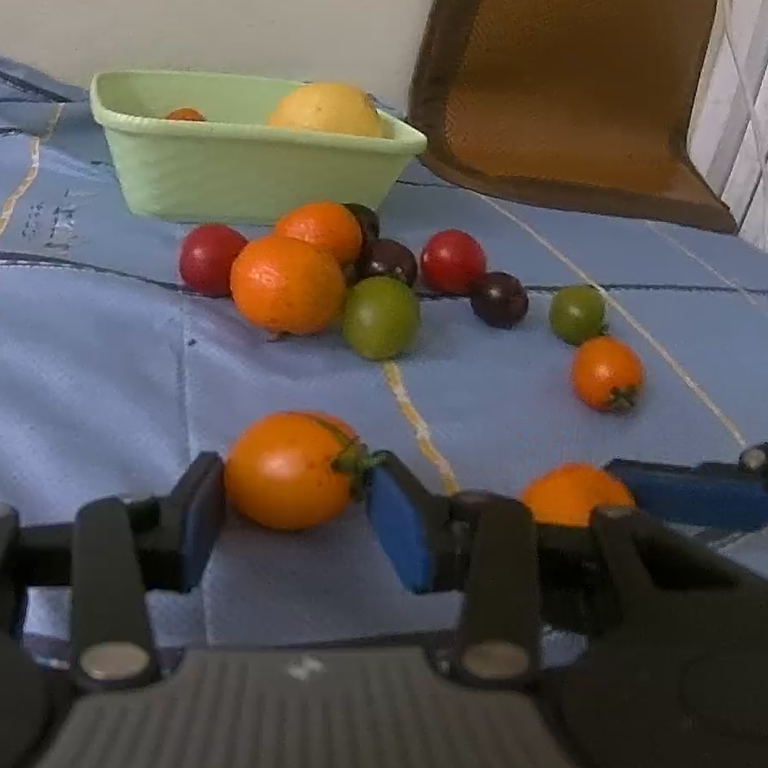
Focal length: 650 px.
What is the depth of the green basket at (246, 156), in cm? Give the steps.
True span ≈ 15.1 cm
Edges: (107, 144), (417, 154)
Span in the image = √((417 - 107)² + (154 - 144)²) = 310 px
Distance from the camera = focal length · true span / span in the image = 650 · 15.1 / 310 = 31.7 cm
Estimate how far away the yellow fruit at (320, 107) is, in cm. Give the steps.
True span ≈ 5.6 cm
Edges: (277, 104), (379, 113)
Span in the image = √((379 - 277)² + (113 - 104)²) = 102 px
Distance from the camera = focal length · true span / span in the image = 650 · 5.6 / 102 = 35.7 cm
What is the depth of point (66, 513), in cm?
15.0
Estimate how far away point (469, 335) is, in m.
0.261
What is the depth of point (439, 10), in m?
0.484
